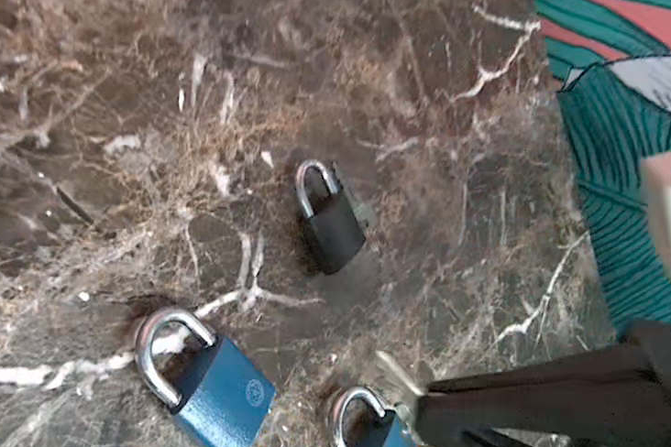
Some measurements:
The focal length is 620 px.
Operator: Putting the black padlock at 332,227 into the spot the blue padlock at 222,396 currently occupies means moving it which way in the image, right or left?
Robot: Left.
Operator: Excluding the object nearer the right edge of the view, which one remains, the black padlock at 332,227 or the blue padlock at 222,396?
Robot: The blue padlock.
